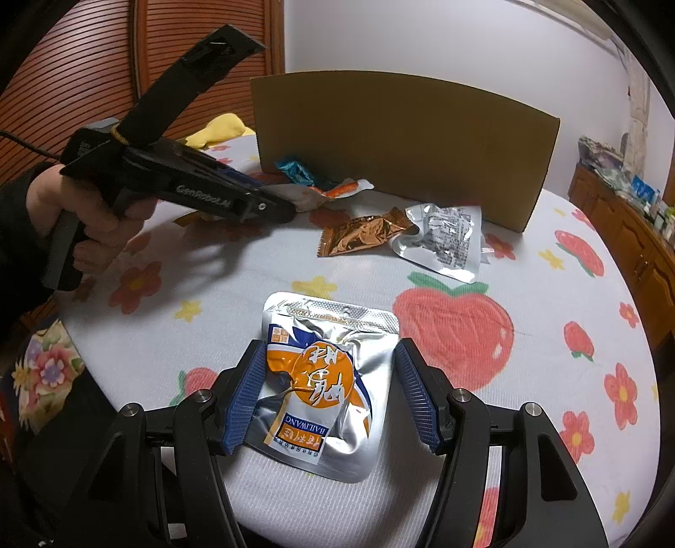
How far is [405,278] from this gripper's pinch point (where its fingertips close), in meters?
0.068

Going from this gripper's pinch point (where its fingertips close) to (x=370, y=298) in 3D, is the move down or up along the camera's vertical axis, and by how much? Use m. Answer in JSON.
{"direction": "up", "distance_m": 0.025}

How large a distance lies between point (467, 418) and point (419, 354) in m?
0.039

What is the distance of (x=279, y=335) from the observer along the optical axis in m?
0.110

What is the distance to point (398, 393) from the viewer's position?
10.8 centimetres

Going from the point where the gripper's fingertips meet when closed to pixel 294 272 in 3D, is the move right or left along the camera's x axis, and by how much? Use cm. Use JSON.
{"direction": "left", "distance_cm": 2.5}

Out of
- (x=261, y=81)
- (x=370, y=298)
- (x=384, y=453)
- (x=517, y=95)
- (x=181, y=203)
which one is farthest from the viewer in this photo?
(x=517, y=95)

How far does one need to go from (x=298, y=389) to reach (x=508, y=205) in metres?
0.228

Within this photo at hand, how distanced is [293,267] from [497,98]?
206mm

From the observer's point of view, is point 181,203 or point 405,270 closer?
point 181,203

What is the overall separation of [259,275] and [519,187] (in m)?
0.227

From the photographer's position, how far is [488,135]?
0.520 ft

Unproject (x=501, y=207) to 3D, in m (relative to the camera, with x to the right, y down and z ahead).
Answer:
(0.158, -0.067, 0.196)

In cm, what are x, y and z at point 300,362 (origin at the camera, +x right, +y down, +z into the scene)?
(-1.3, 3.4, 10.3)

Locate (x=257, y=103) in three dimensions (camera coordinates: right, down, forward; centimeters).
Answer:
(-8.0, -19.0, 22.6)

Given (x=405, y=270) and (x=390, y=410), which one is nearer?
(x=390, y=410)

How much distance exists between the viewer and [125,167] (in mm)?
90

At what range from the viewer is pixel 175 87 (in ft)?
0.303

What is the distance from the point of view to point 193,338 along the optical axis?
0.130 m

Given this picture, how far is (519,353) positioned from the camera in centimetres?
11.6

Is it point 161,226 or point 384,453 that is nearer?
point 384,453

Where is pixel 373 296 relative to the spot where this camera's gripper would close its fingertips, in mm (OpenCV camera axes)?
(24, -26, 21)

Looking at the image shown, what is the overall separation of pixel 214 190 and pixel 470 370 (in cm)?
16.4

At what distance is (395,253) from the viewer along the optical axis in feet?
0.587

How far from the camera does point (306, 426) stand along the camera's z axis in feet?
0.292

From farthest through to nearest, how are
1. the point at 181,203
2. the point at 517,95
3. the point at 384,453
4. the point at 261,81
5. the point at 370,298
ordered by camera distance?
1. the point at 517,95
2. the point at 261,81
3. the point at 370,298
4. the point at 181,203
5. the point at 384,453

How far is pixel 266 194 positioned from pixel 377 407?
0.525ft
